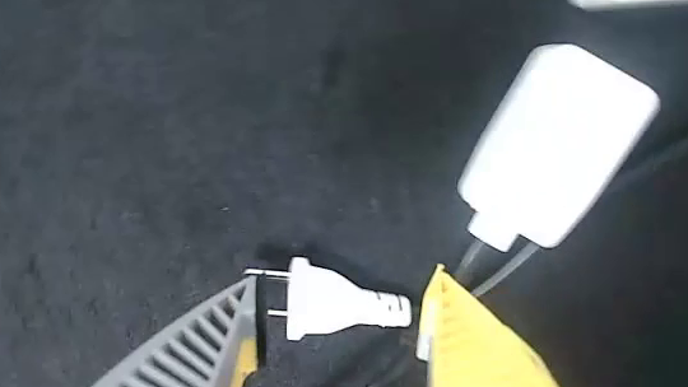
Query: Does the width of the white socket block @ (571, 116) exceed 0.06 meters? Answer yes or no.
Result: no
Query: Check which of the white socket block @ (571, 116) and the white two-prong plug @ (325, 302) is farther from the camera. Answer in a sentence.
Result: It would be the white two-prong plug.
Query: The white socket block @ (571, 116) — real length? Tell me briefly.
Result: around 0.057 meters
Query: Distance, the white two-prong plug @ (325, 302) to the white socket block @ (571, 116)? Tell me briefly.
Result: approx 0.086 meters
